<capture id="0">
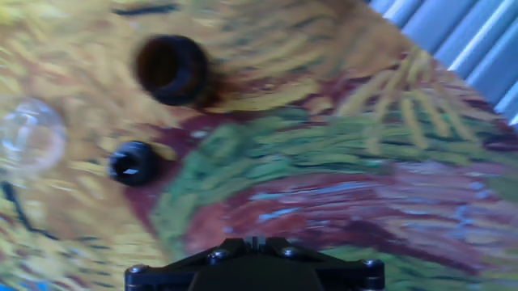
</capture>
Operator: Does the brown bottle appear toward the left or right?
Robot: left
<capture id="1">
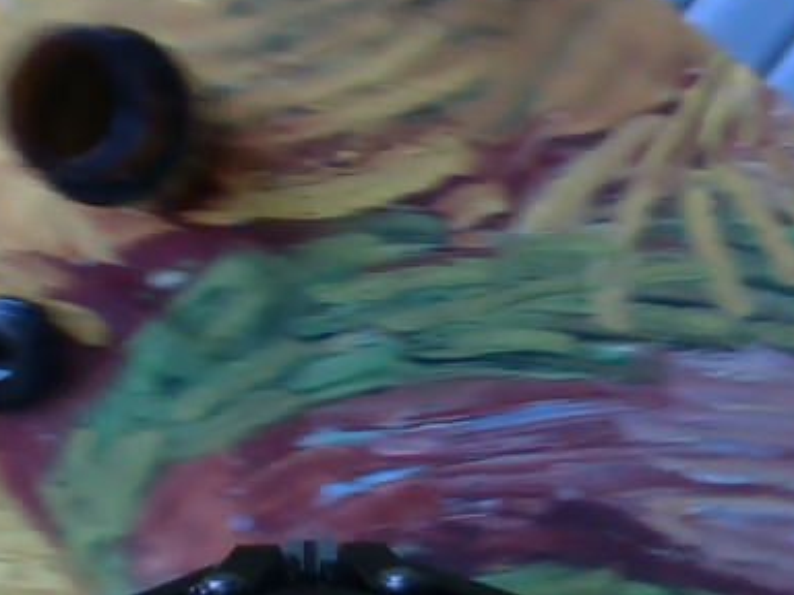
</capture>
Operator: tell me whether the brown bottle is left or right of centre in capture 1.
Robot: left
